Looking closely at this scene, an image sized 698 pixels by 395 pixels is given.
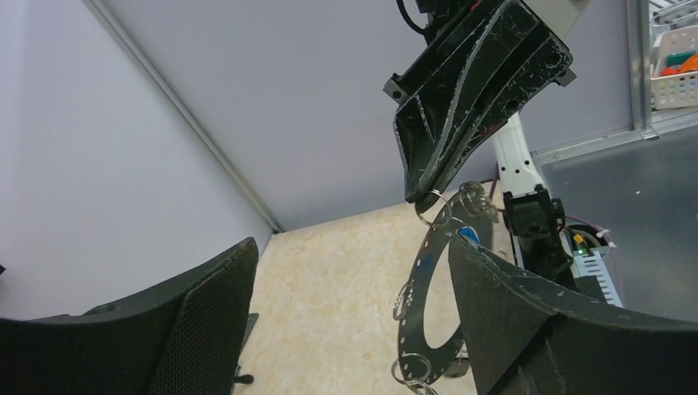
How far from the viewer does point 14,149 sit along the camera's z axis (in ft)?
2.086

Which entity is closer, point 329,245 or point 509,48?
point 509,48

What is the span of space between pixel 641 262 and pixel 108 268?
0.970 meters

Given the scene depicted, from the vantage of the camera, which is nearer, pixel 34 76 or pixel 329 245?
pixel 34 76

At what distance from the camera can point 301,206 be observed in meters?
1.121

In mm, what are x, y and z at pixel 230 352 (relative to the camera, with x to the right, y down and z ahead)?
(-38, 48, 109)

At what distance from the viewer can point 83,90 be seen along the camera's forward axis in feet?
2.507

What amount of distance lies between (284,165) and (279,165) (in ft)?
0.051

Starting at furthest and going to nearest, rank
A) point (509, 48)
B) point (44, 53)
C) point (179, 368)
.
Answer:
point (44, 53)
point (509, 48)
point (179, 368)

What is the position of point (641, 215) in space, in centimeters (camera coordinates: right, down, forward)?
(49.3, 3.0, 60.4)

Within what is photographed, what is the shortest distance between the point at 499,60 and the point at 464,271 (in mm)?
136

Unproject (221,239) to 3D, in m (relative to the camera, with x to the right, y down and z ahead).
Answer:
(-0.376, 0.116, 0.997)

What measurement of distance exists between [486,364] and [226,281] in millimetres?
78

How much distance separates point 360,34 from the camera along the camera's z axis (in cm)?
76.8

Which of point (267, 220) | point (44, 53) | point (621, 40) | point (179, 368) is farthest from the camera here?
point (267, 220)

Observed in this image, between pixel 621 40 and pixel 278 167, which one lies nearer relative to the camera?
pixel 621 40

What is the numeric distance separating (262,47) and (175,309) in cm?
85.4

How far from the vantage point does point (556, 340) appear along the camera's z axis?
6.6 cm

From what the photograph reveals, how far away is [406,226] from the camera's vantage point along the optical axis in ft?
2.868

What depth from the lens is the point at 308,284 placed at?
2.882 feet

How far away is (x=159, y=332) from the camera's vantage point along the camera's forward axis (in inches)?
2.94

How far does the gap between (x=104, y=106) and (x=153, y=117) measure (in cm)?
11.6

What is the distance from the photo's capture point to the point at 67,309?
648 mm
